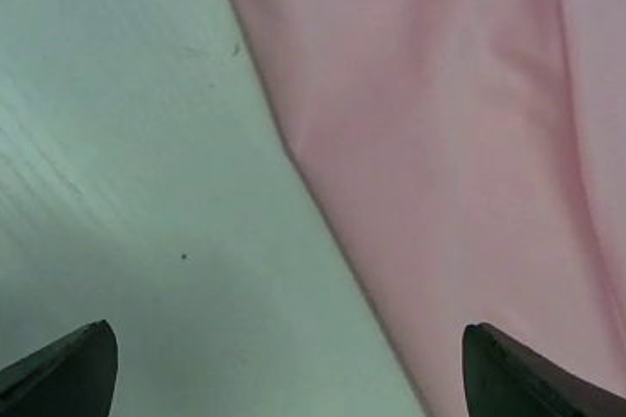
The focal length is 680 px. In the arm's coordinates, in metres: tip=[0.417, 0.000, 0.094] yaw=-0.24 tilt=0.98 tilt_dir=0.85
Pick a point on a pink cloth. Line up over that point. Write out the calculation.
Pink cloth: at (512, 36)
Spot straight below the gripper: (163, 300)
Gap right in the picture ≈ 0.151 m
Gap up in the picture ≈ 0.104 m
Picture right, in the arm's axes = (cos(yaw), sin(yaw)) = (cos(-0.24), sin(-0.24)) = (0.971, -0.238)
Picture up, in the arm's axes = (-sin(yaw), cos(yaw)) = (0.238, 0.971)
Move = gap right × picture right + gap up × picture up = 0.151 × (0.971, -0.238) + 0.104 × (0.238, 0.971) = (0.171, 0.065) m
Target = tip + move = (0.417, 0.000) + (0.171, 0.065) = (0.588, 0.065) m
Distance to move = √(0.171² + 0.065²) = 0.183 m
Already lined up (within 0.02 m)? 0.183 ≥ 0.02, so no
